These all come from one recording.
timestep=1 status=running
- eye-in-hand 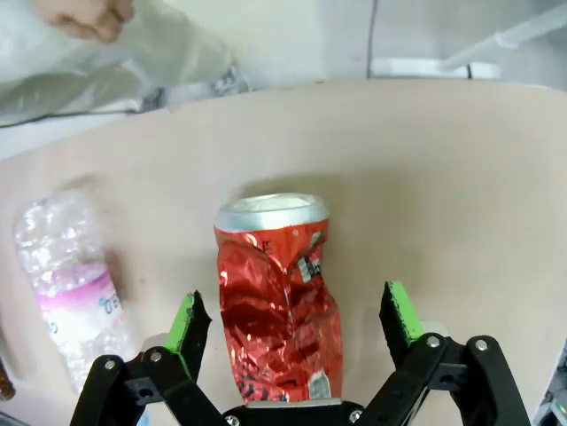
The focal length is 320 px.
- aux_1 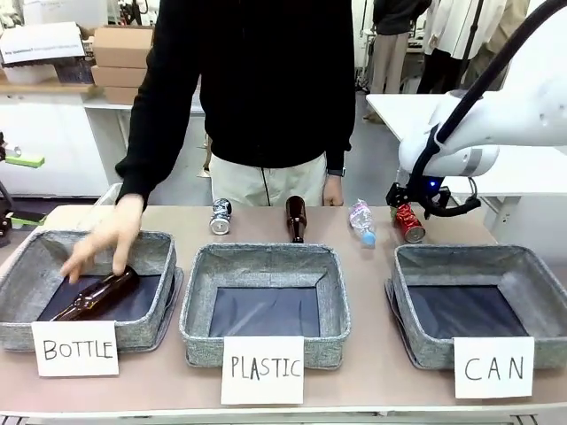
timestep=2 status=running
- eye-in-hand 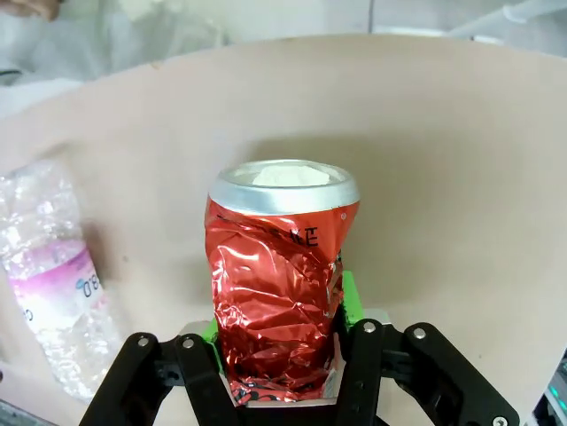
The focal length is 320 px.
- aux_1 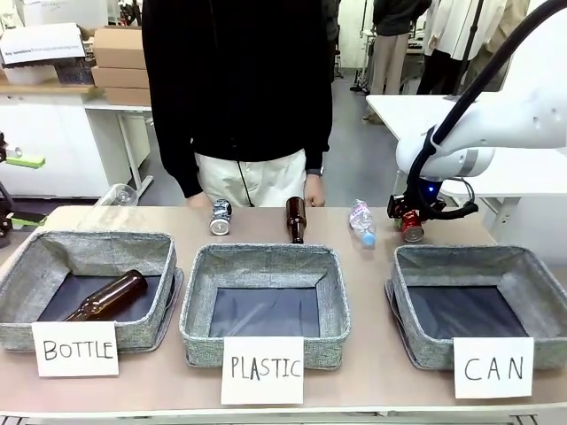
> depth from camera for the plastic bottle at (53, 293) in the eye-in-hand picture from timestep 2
0.121 meters
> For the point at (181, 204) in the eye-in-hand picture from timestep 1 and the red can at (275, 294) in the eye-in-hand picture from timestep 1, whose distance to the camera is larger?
the point at (181, 204) in the eye-in-hand picture from timestep 1
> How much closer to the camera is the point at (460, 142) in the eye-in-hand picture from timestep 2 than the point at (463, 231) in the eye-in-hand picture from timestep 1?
0.029 meters
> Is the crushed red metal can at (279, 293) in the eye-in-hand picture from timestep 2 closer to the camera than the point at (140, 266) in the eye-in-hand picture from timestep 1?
yes
